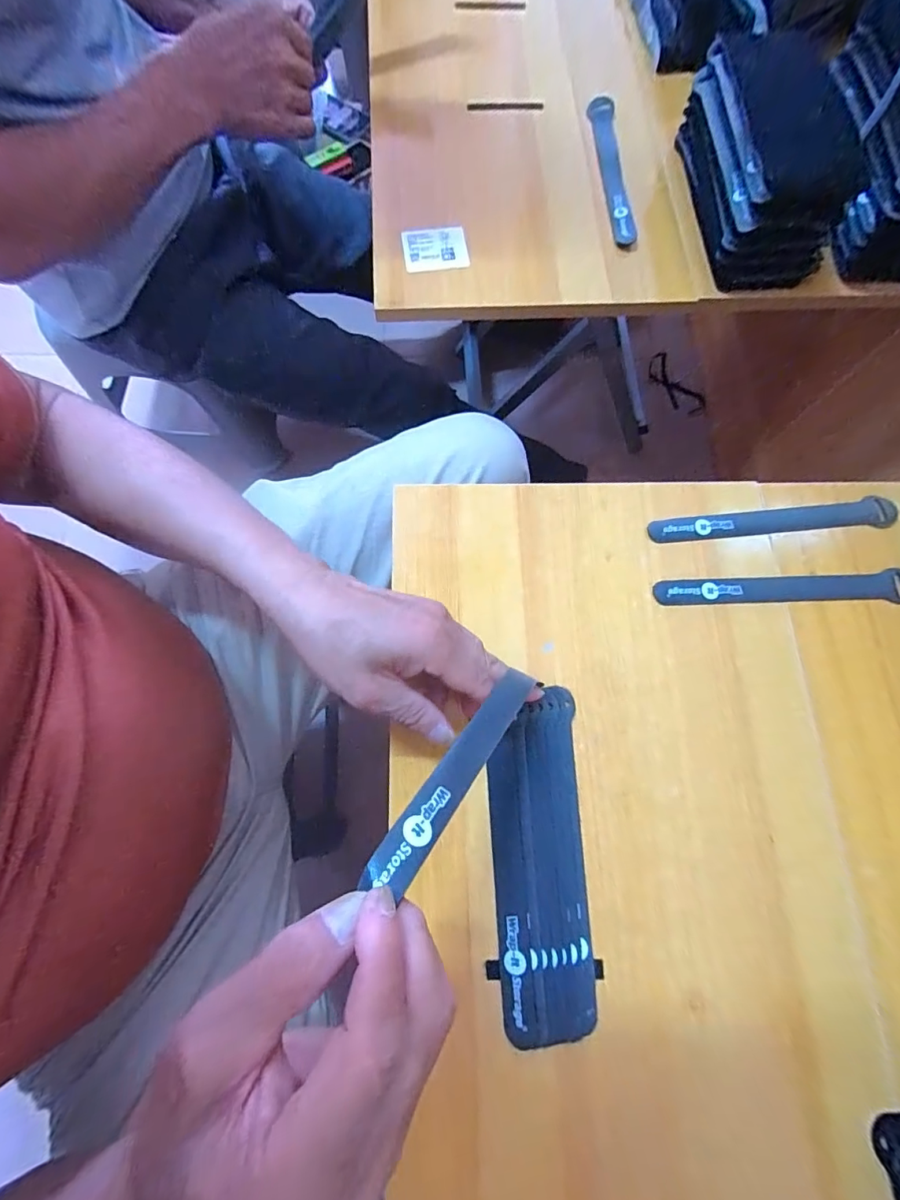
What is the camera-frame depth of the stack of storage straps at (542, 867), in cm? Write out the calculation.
Edge pixels: (526, 704), (561, 1045)
Real size across the line of sight ≈ 21.9 cm
Size in pixels = √((561 − 526)² + (1045 − 704)²) = 343 px
Focal length ≈ 460 px
Depth = focal length × real size / size in pixels = 460 × 21.9 / 343 = 29.4 cm
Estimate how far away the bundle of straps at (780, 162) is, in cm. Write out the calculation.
Edge pixels: (772, 32), (772, 289)
Real size across the line of sight ≈ 23.7 cm
Size in pixels = 289 − 32 = 257 px
Depth = focal length × real size / size in pixels = 460 × 23.7 / 257 = 42.4 cm
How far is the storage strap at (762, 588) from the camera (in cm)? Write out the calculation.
Edge pixels: (652, 588), (899, 586)
Real size across the line of sight ≈ 19.0 cm
Size in pixels = √((899 − 652)² + (588 − 586)²) = 247 px
Depth = focal length × real size / size in pixels = 460 × 19.0 / 247 = 35.4 cm
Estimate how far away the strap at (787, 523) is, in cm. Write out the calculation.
Edge pixels: (646, 528), (898, 510)
Real size across the line of sight ≈ 20.1 cm
Size in pixels = √((898 − 646)² + (528 − 510)²) = 253 px
Depth = focal length × real size / size in pixels = 460 × 20.1 / 253 = 36.5 cm
